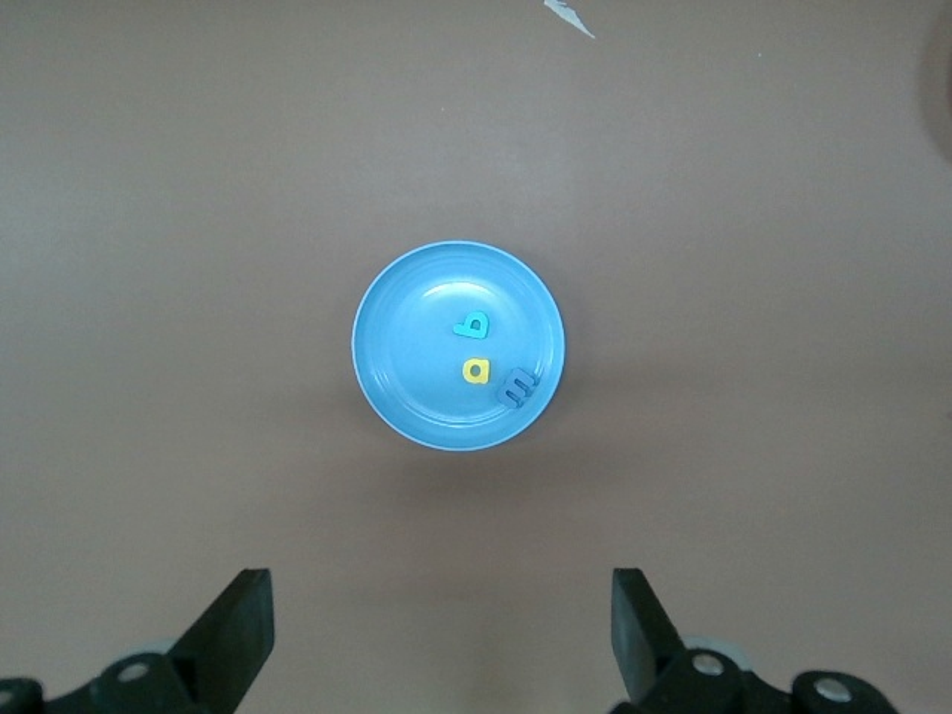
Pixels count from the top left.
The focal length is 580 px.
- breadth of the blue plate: 19.7 centimeters.
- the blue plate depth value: 55.3 centimeters.
